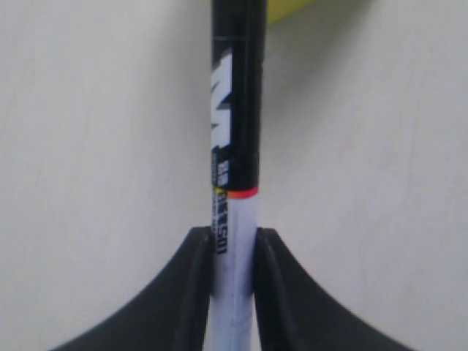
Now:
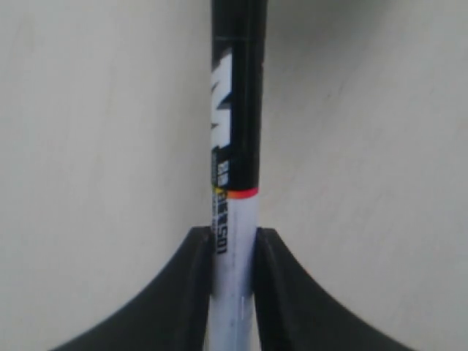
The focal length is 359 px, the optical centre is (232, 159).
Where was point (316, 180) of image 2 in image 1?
hidden
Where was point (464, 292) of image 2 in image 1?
[350, 291]
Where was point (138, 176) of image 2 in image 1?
[101, 187]
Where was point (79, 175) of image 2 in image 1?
[56, 185]
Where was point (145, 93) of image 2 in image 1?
[110, 121]
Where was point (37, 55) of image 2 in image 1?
[33, 90]
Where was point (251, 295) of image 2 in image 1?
moved
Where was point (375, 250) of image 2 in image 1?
hidden
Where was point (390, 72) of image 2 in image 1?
[288, 111]
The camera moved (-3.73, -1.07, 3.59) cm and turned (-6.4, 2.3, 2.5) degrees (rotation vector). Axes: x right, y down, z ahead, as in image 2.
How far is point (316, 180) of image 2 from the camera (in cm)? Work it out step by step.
In image 1: hidden, so can't triangulate
Estimated depth ≈ 13.9 cm
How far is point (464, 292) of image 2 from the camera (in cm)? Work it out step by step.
In image 1: (350, 291)
Lens distortion: small
With the camera's turn undone = (350, 291) rotated by (6.4, -2.3, -2.5) degrees = (335, 241)
Shift in x = 335 - 464 = -129 px
Pixels from centre = 335 - 232 = 103 px
Depth = (focal length × move right - pixels from centre × move ahead) / shift = (359 × (-3.73) - 103 × 3.59) / (-129) = (-1339.07 - 369.77) / (-129) = -1708.84 / (-129) = 13.2 cm
